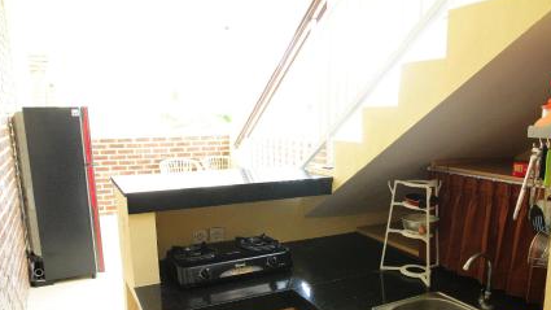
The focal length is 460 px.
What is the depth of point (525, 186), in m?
1.453
